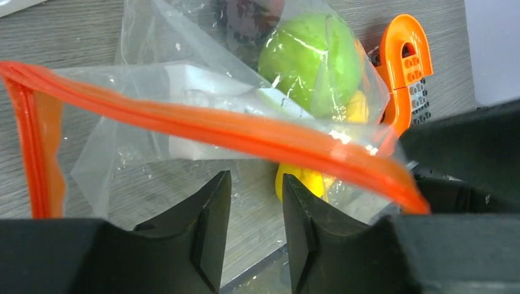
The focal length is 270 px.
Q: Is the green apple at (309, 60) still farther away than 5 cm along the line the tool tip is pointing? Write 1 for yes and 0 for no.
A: 1
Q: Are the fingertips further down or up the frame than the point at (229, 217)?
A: In the frame, the fingertips appear further up.
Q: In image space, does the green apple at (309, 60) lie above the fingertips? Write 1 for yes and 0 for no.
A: 1.
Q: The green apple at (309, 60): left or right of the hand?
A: Hmm, right.
